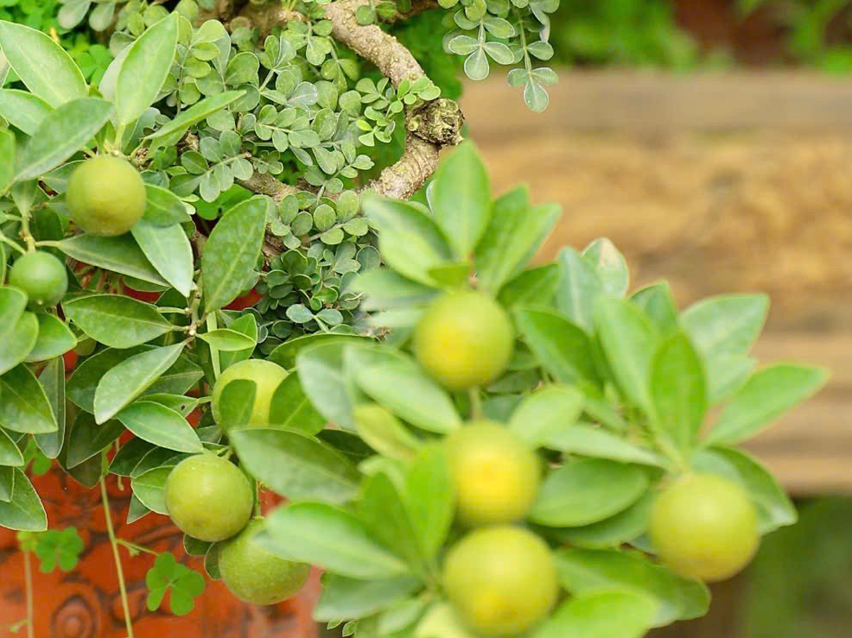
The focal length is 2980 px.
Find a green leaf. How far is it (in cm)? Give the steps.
Pixel: (331, 541)
Edges: (267, 514), (415, 581)
Size in the image = sqrt((415 - 267)^2 + (581 - 514)^2) = 162 px
True size: about 3.7 cm
Depth = focal length * true size / size in the image = 2980 * 3.7 / 162 = 68.1 cm
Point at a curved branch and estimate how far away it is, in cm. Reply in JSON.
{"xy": [399, 72], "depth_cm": 81.3}
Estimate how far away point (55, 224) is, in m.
0.77
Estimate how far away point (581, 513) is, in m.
0.68
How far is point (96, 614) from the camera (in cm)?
85.3
